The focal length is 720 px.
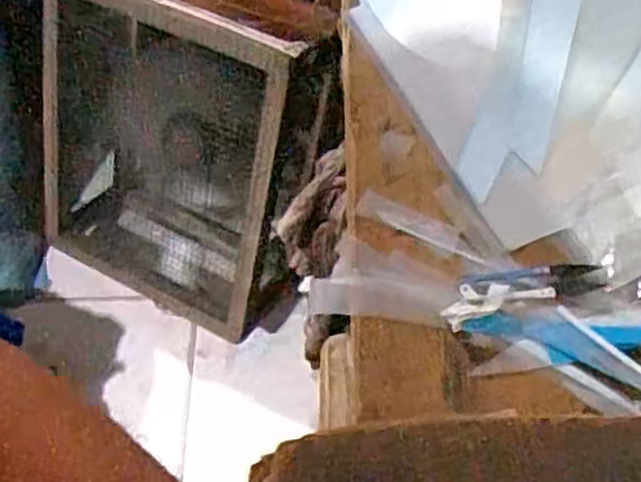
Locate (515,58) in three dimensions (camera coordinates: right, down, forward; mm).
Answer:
(200, -187, 732)

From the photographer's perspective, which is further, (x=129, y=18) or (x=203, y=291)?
(x=203, y=291)

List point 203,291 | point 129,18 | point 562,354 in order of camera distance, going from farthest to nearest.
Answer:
point 203,291
point 129,18
point 562,354

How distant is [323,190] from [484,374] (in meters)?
0.252

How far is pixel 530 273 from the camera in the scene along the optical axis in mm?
627

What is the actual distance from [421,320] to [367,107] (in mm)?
225

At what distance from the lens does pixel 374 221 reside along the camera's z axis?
0.657 m

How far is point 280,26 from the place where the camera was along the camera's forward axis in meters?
1.104

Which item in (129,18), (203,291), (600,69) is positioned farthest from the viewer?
(203,291)

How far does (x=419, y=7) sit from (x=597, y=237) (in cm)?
31.9

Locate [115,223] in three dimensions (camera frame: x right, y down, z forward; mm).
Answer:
(-450, -42, 1567)

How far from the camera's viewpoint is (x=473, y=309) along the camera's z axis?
0.613 m

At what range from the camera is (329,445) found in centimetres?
54.6

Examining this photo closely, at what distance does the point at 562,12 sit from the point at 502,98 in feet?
0.432

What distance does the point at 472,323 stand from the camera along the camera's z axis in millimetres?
608

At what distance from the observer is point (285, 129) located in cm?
123.5

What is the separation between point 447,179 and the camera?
66.4 centimetres

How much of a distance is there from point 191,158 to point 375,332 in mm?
966

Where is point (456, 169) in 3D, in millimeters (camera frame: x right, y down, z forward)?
(125, -68, 667)

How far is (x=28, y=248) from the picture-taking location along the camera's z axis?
142.2 cm

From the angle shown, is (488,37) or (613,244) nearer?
(613,244)

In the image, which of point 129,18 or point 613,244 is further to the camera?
point 129,18

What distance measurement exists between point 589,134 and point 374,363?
0.301 m
